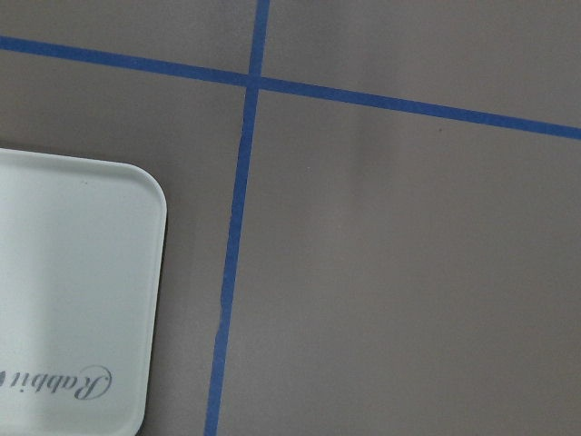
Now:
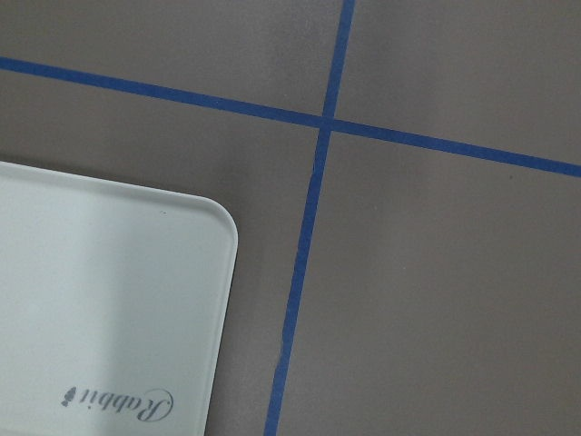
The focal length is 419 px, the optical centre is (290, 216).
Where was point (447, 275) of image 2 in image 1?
[381, 230]
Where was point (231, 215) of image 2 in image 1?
[157, 182]
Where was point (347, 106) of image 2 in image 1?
[274, 63]
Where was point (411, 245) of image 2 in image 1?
[346, 203]
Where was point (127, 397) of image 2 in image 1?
[62, 376]
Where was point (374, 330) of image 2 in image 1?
[313, 289]
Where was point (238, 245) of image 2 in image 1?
[167, 213]
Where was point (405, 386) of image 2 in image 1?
[346, 341]
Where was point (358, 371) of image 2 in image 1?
[299, 330]
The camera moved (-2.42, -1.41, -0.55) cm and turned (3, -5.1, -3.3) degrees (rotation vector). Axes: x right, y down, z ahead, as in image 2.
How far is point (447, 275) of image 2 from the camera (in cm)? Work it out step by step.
In image 1: (381, 230)
Lens distortion: small
Without the rotation = (381, 230) rotated by (-3, 5.1, 3.3) degrees = (420, 259)
Parallax in x = 420 - 447 = -27 px
Pixels from centre = 420 - 290 = 130 px
Depth = (focal length * move right - pixels from centre * move ahead) / parallax = (419 * (-2.42) - 130 * (-0.55)) / (-27) = (-1013.98 - (-71.5)) / (-27) = -942.48 / (-27) = 34.9 cm
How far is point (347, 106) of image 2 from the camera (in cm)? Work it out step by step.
In image 1: (274, 63)
Lens distortion: small
Without the rotation = (274, 63) rotated by (-3, 5.1, 3.3) degrees = (319, 88)
Parallax in x = 319 - 347 = -28 px
Pixels from centre = 319 - 290 = 29 px
Depth = (focal length * move right - pixels from centre * move ahead) / parallax = (419 * (-2.42) - 29 * (-0.55)) / (-28) = (-1013.98 - (-15.95)) / (-28) = -998.03 / (-28) = 35.6 cm
